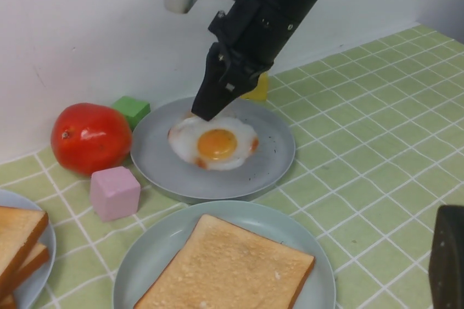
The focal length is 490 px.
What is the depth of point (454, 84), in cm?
88.0
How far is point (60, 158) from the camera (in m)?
0.53
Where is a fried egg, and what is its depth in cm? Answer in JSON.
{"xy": [214, 143], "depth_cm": 57.5}
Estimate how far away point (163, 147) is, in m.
0.61
